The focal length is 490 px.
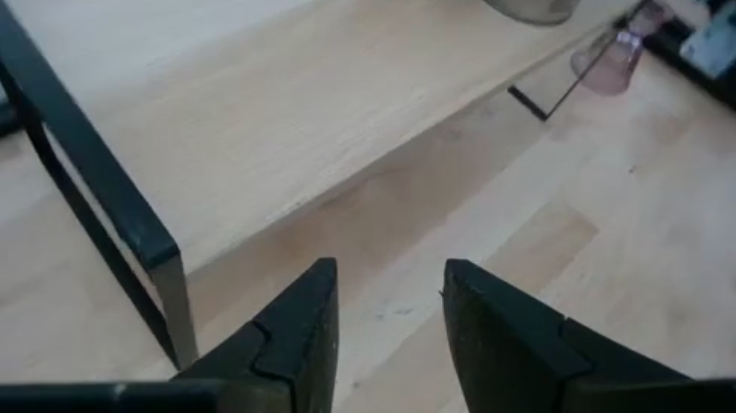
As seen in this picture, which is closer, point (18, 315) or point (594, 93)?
point (18, 315)

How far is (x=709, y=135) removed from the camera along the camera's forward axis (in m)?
0.546

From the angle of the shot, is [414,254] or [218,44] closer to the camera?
[218,44]

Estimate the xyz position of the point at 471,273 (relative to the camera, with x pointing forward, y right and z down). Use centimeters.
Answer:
(9.6, 2.0, 1.3)

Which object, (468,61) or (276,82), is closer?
(276,82)

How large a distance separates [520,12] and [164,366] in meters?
0.318

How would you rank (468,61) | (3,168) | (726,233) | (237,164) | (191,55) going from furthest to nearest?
(726,233) > (3,168) > (468,61) > (191,55) > (237,164)

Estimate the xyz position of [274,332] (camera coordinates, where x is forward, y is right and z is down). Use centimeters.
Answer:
(7.2, -1.4, 1.8)

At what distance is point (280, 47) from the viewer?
0.847 ft

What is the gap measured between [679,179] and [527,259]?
0.698 ft

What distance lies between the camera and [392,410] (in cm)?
32.2

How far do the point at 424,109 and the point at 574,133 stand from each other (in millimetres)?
296

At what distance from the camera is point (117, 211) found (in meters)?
0.157

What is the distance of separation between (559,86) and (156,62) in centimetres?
43.0

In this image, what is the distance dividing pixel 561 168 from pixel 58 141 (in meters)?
0.419

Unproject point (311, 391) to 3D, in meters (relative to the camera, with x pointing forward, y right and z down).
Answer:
(0.072, -0.008, 0.027)

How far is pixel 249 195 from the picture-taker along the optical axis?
0.686 ft

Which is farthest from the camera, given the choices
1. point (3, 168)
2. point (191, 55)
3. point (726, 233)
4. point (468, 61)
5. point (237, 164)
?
point (726, 233)

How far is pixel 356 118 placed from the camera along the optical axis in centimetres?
24.5

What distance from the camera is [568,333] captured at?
7.2cm

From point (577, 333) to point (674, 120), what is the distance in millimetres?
575

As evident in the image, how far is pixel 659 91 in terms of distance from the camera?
56.6 centimetres

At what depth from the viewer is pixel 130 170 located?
0.201m
